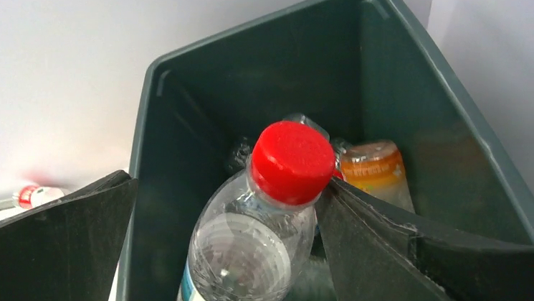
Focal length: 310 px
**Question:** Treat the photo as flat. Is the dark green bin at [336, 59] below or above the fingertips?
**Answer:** above

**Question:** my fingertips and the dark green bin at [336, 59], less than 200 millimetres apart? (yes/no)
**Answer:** no

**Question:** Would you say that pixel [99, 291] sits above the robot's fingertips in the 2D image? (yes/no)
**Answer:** no

